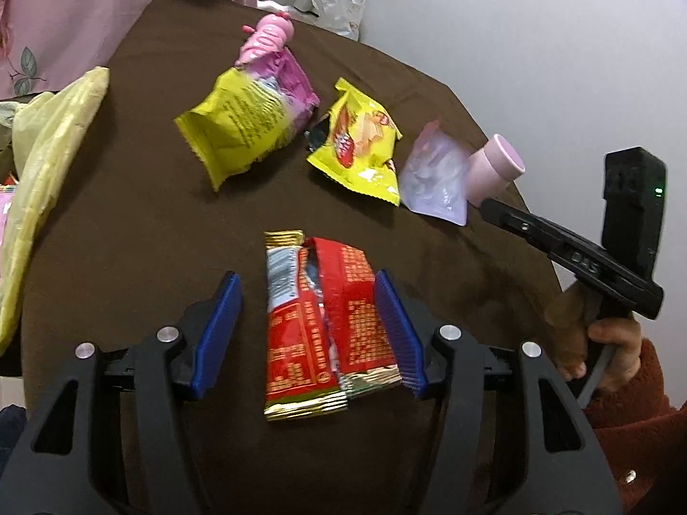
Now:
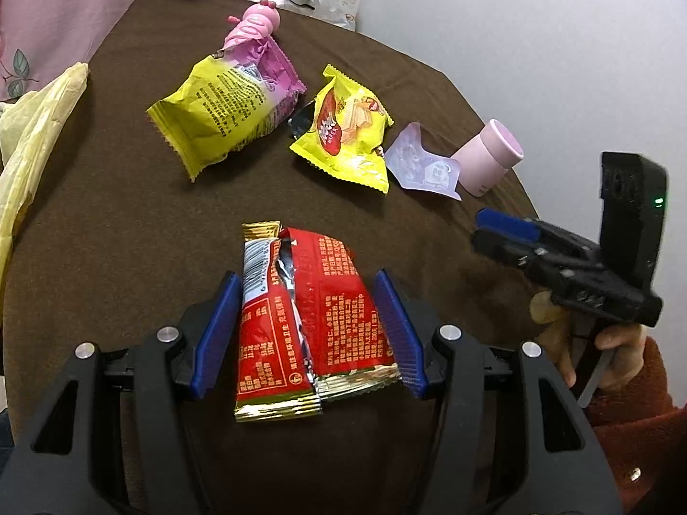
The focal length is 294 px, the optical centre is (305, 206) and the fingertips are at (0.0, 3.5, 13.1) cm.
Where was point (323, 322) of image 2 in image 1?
[347, 324]
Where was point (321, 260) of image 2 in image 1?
[344, 267]
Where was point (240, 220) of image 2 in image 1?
[263, 228]
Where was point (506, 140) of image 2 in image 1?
[508, 155]
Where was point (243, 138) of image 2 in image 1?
[264, 150]
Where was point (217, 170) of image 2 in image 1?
[239, 180]
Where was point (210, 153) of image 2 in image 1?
[233, 163]
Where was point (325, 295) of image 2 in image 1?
[348, 300]
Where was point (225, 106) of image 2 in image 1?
[249, 119]
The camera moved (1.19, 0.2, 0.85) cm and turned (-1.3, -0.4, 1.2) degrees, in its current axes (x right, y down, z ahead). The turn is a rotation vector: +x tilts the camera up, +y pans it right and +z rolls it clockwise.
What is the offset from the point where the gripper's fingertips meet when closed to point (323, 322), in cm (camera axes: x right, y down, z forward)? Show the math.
Same point in image 1: (347, 324)
Lens distortion: too large to triangulate
Depth ≈ 10.7 cm
Right of the camera ≈ 0.7 cm
Down from the camera ≈ 4.4 cm
Offset = (right, down, depth) − fingertips = (0.7, 4.4, 10.7) − (0.0, 3.5, 13.1) = (0.7, 0.9, -2.4) cm
Would the fingertips close on that exact spot? maybe
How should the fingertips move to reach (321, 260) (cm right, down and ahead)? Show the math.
Same point in image 1: (344, 267)
Lens distortion: small
With the camera's turn undone = (344, 267) rotated by (1.3, 0.4, -1.2) degrees = (347, 259)
Disparity in x = 347 − 321 = 26 px
Pixels from centre = 347 − 305 = 42 px
Depth = (focal length × move right − pixels from centre × move ahead) / disparity = (294 × 1.19 − 42 × 0.85) / 26 = (349.86 − 35.7) / 26 = 314.16 / 26 = 12.1 cm
Right of the camera = (x − centre x) × depth / focal length = (321 − 305) × 12.1 / 294 = 0.7 cm
Down from the camera = (y − centre y) × depth / focal length = (260 − 206) × 12.1 / 294 = 2.2 cm
Offset = (right, down, depth) − fingertips = (0.7, 2.2, 12.1) − (0.0, 3.5, 13.1) = (0.7, -1.3, -1.0) cm
Would the fingertips close on that exact spot? maybe
